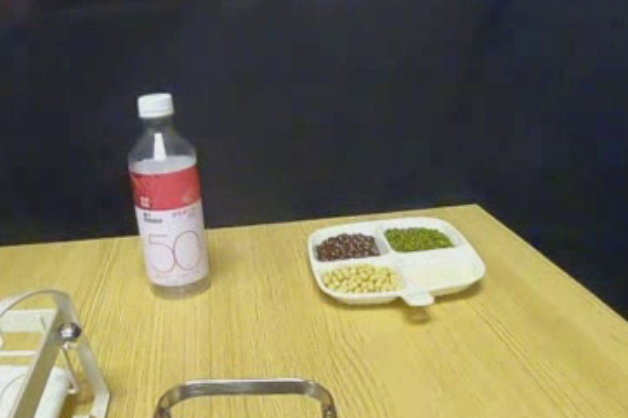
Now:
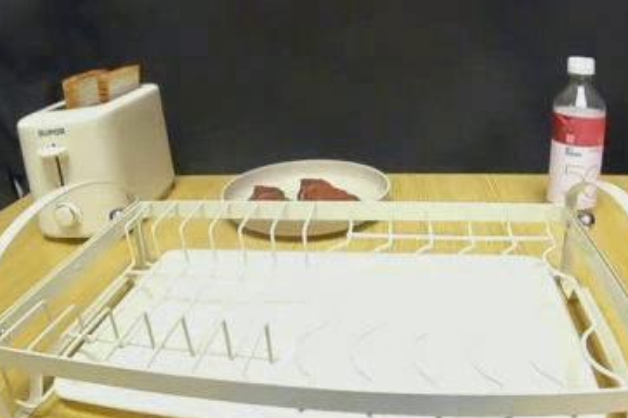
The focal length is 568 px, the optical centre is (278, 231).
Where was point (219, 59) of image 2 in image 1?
out of view
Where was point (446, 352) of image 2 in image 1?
out of view
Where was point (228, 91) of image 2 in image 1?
out of view
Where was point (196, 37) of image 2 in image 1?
out of view
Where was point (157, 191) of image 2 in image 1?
out of view
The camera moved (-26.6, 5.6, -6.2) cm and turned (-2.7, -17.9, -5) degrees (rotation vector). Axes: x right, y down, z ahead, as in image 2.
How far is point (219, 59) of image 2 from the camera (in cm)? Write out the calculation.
Same point in image 1: out of view, so can't triangulate
Depth by eye: about 82.9 cm
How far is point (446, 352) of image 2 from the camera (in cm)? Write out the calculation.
Same point in image 1: out of view, so can't triangulate
Depth by eye: about 36.3 cm
